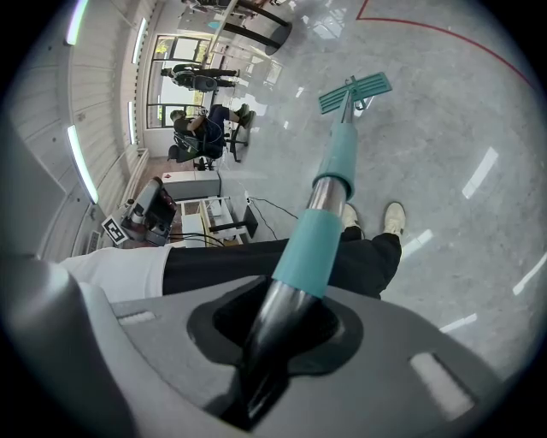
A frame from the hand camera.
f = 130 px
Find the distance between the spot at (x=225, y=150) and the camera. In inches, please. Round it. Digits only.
100

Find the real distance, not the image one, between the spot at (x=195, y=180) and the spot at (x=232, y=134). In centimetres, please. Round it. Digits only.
154

